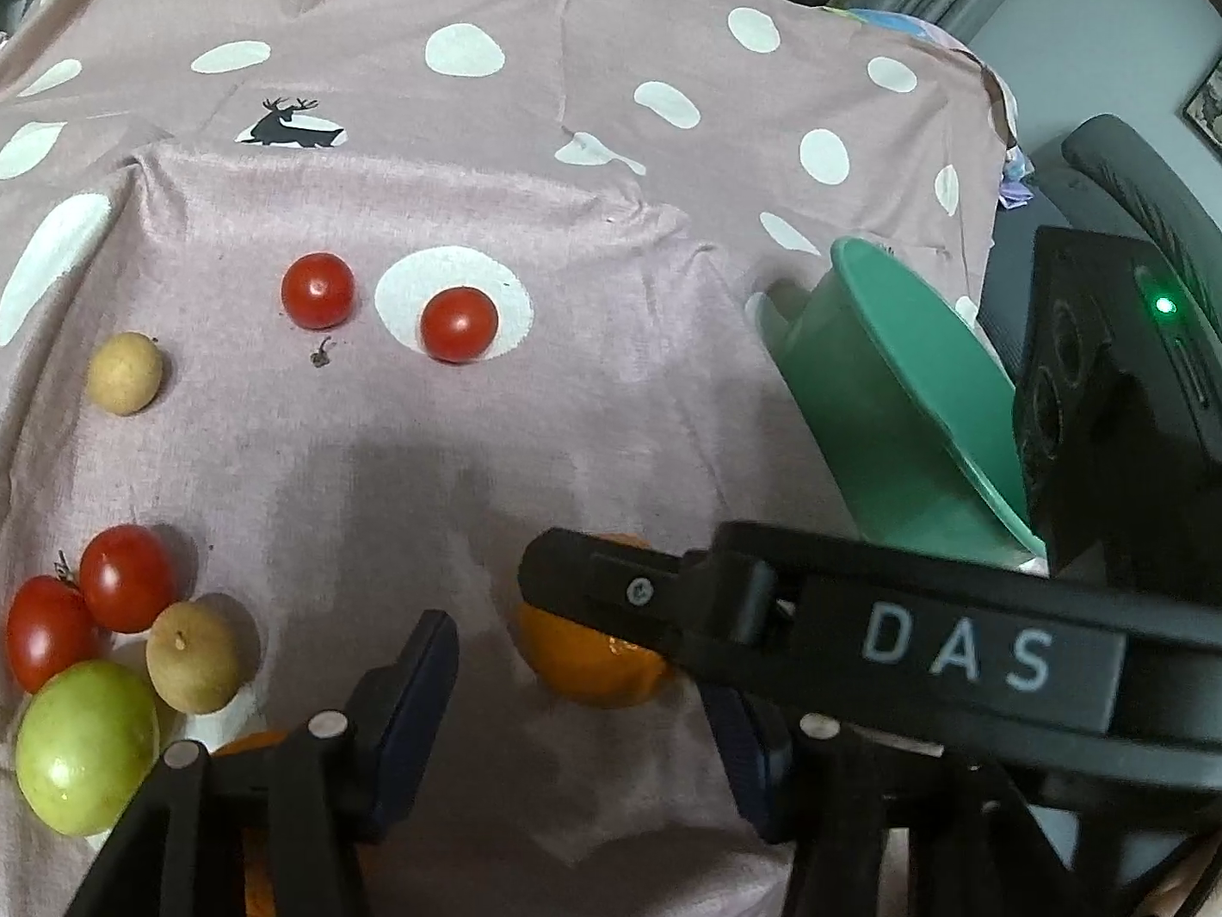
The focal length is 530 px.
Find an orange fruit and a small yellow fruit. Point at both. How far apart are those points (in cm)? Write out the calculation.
Orange fruit: at (589, 666), depth: about 11.9 cm
Small yellow fruit: at (192, 647), depth: about 8.8 cm
Offset in the image plane: about 8.6 cm
Depth offset = 11.9 - 8.8 = 3.1 cm
Straight-line distance = sqrt(offset in the image plane^2 + depth offset^2) = sqrt(8.6^2 + 3.1^2) = 9.1 cm
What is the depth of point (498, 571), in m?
0.152
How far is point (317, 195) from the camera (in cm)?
17.9
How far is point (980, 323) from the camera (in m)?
0.566
